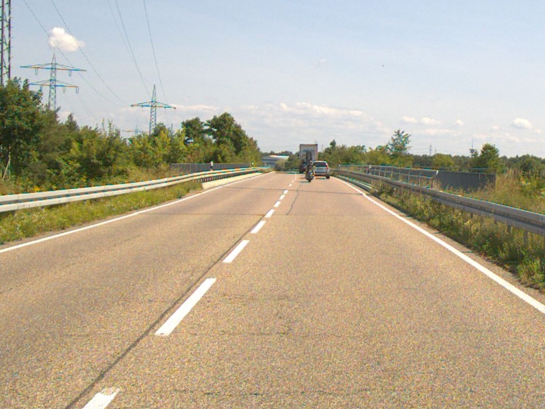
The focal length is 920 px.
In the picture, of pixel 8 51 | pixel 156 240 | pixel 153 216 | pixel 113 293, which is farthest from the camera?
pixel 8 51

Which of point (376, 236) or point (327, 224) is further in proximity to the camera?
point (327, 224)

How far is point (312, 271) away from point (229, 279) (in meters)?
1.45

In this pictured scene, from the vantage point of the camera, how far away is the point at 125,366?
7.22m

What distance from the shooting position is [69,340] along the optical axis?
27.4ft

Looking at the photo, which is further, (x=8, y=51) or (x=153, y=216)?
(x=8, y=51)

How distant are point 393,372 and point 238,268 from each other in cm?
699

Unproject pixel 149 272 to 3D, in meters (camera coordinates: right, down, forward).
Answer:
(-1.72, 0.91, 13.31)

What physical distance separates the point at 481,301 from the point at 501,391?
4029 millimetres

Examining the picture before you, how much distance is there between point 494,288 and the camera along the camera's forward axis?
11278 mm

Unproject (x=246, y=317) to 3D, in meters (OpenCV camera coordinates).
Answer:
(-0.26, 1.07, 9.35)

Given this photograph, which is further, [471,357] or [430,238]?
[430,238]

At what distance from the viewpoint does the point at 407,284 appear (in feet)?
38.7

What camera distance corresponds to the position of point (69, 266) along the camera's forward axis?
545 inches

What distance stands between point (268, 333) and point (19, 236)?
1055 cm

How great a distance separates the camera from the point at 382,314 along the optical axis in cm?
956

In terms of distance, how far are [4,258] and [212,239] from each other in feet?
15.8

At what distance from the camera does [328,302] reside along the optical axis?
405 inches

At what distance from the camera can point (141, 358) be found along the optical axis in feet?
24.5

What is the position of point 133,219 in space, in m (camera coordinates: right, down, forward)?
(-3.70, 0.37, 25.26)

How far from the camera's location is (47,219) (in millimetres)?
20017

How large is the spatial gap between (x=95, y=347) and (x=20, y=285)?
4.18 metres

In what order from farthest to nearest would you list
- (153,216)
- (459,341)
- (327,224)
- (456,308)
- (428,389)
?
(153,216)
(327,224)
(456,308)
(459,341)
(428,389)
